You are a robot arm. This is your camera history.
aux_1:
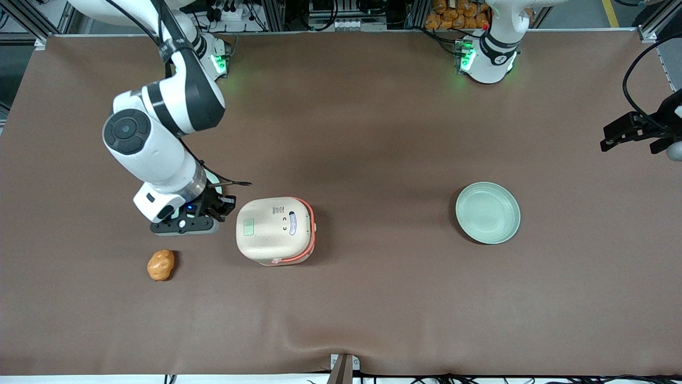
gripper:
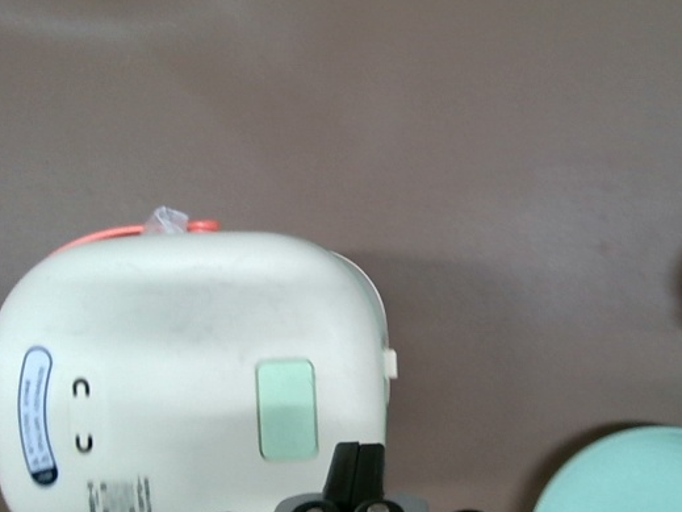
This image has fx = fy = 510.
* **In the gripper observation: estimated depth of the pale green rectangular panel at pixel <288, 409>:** 22.2cm
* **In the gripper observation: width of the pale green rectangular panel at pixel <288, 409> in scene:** 2.6cm
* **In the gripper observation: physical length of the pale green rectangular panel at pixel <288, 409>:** 4.4cm
